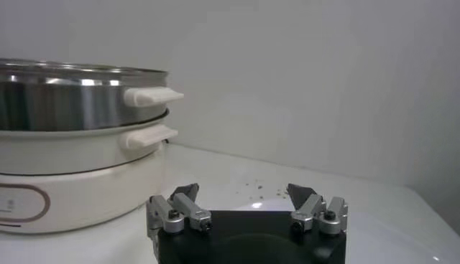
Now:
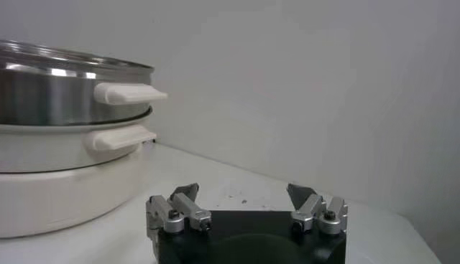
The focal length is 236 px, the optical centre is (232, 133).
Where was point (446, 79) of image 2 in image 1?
[439, 54]
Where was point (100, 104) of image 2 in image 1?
[127, 107]
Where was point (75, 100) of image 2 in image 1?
[104, 106]
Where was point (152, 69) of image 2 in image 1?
[165, 73]
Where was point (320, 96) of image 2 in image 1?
[321, 82]
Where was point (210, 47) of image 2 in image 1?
[212, 47]
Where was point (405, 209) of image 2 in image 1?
[411, 181]
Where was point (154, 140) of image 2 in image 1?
[167, 141]
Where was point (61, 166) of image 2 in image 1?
[96, 167]
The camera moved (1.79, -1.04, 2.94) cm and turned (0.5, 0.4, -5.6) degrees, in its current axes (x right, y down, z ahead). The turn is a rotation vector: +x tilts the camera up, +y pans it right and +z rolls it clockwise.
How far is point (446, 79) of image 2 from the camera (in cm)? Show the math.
In image 1: (439, 54)
Lens distortion: small
Corrected for the turn = (439, 54) rotated by (-0.5, -0.4, 5.6) degrees = (442, 77)
Parallax in x = 442 − 446 = -4 px, too small to triangulate
Estimated depth ≈ 45.4 cm
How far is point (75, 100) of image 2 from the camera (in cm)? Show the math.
In image 1: (104, 106)
Lens distortion: small
Corrected for the turn = (104, 106) rotated by (-0.5, -0.4, 5.6) degrees = (105, 96)
Parallax in x = 105 − 75 = 30 px
Pixels from centre = 105 − 232 = -127 px
Depth = (focal length × move right − pixels from centre × move ahead) / parallax = (236 × 1.79 − (-127) × 2.94) / 30 = (422.44 − (-373.38)) / 30 = 795.82 / 30 = 26.5 cm
